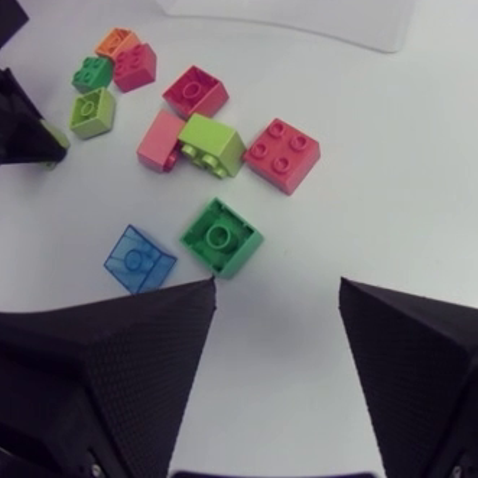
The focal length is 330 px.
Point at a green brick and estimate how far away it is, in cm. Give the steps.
Location: (223, 239)
Edges: (202, 262), (240, 216)
Size in pixels = √((240 − 202)² + (262 − 216)²) = 60 px
Actual size ≈ 3.3 cm
Depth = focal length × actual size / size in pixels = 330 × 3.3 / 60 = 18.1 cm
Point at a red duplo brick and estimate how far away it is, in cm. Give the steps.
Location: (283, 153)
Edges: (258, 135), (308, 173)
Size in pixels = √((308 − 258)² + (173 − 135)²) = 63 px
Actual size ≈ 3.6 cm
Depth = focal length × actual size / size in pixels = 330 × 3.6 / 63 = 18.9 cm
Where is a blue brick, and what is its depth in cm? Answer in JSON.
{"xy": [139, 263], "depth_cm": 17.3}
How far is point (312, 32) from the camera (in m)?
0.23
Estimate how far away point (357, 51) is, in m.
0.22
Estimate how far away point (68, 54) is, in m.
0.29
